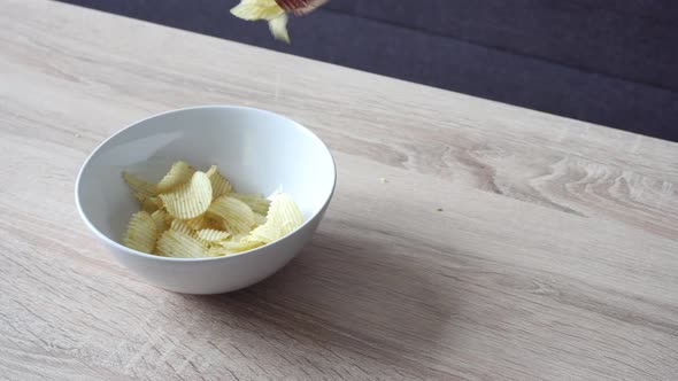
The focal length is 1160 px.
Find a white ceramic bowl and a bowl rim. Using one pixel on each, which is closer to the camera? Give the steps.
White ceramic bowl: at (202, 147), depth ~ 106.2 cm
Bowl rim: at (206, 258), depth ~ 87.2 cm
Depths: 87.2 < 106.2
Answer: bowl rim
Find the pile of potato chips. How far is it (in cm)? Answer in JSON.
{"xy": [203, 215], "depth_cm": 97.3}
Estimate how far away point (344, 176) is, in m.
1.095
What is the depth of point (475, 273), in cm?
97.9
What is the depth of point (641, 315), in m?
0.943
